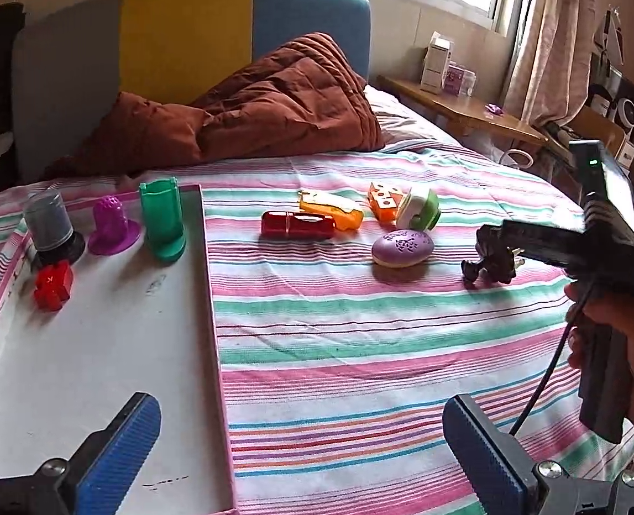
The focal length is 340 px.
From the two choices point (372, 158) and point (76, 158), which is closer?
point (76, 158)

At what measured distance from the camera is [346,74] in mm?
587

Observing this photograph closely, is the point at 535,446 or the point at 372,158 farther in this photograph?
the point at 372,158

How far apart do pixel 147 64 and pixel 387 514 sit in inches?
41.27

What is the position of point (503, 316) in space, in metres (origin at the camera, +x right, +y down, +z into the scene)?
(0.184, 0.053, 0.294)

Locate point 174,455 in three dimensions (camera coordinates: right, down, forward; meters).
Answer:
(-0.080, 0.110, 0.155)

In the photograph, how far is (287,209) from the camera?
37.8 centimetres

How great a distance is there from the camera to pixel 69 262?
256mm

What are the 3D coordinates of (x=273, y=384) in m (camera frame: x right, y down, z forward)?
(-0.028, 0.082, 0.207)

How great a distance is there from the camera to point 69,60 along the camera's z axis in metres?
0.65

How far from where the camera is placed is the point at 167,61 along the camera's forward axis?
30.25 inches

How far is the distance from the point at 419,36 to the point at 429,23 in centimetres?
9.2

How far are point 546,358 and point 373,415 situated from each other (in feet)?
0.62

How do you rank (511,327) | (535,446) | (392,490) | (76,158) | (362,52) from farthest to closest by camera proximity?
1. (362,52)
2. (76,158)
3. (511,327)
4. (535,446)
5. (392,490)

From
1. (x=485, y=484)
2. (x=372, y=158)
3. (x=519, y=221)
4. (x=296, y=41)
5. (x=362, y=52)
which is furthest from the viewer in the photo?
(x=362, y=52)

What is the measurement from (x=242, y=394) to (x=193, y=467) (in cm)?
5.8

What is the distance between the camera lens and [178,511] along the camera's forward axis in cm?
12.9

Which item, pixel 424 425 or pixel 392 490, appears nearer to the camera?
pixel 392 490

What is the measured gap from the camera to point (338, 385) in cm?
21.4

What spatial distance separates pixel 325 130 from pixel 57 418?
48.4 cm

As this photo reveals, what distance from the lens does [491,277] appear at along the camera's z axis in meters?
0.33

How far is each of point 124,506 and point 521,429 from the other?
0.885 feet

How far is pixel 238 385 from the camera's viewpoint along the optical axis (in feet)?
0.66
